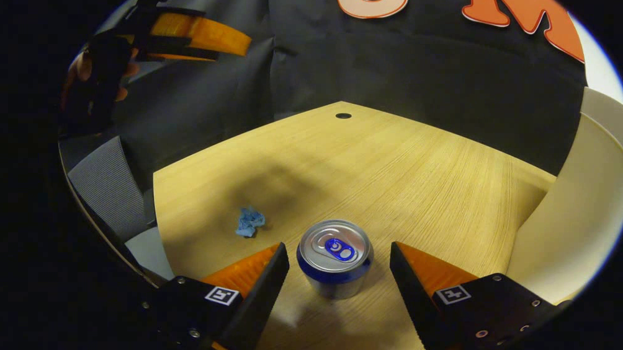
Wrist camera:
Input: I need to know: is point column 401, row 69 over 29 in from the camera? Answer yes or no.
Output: no
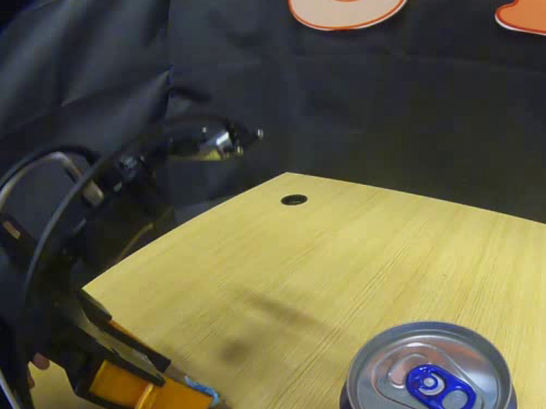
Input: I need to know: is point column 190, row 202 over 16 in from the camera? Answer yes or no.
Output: yes
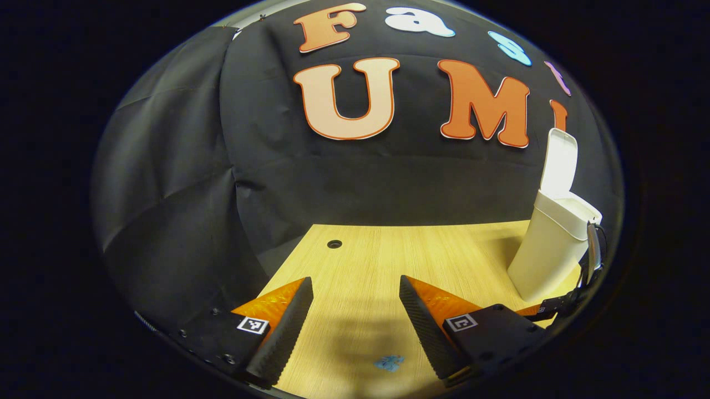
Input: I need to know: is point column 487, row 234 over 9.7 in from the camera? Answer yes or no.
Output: yes
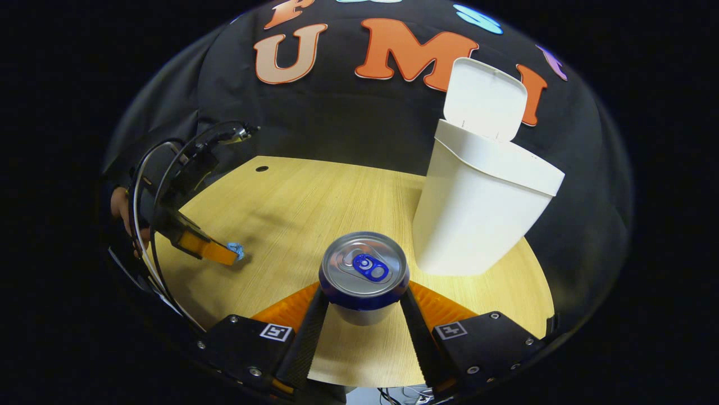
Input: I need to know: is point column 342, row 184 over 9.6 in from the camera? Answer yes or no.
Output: yes
